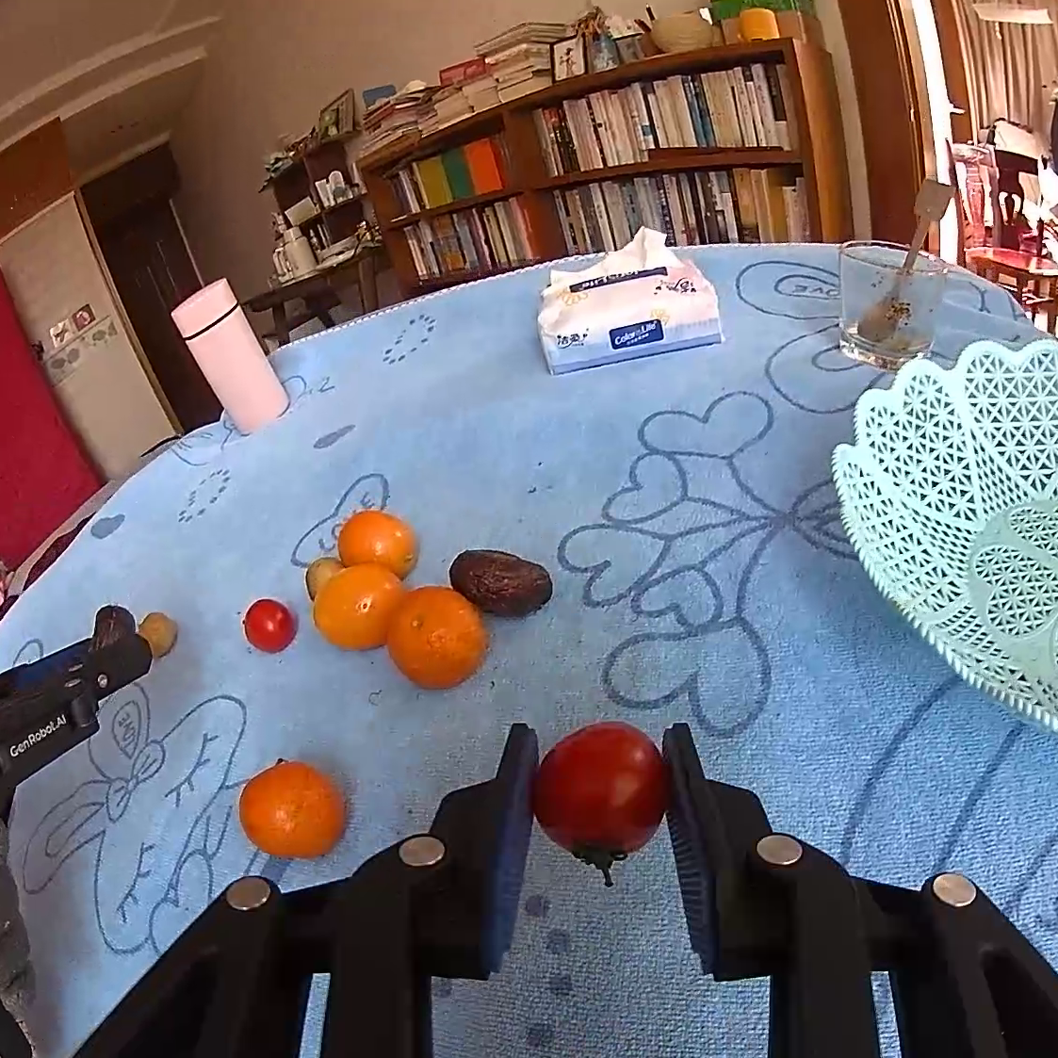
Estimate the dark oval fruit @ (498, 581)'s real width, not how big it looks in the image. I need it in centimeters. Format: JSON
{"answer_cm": 2.5}
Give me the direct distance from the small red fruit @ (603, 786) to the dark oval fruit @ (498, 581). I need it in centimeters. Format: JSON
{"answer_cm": 13.1}
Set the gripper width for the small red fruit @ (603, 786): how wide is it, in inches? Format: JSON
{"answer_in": 1.0}
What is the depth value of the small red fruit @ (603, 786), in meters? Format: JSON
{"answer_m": 0.102}
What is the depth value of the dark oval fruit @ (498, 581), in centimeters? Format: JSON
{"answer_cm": 22.1}
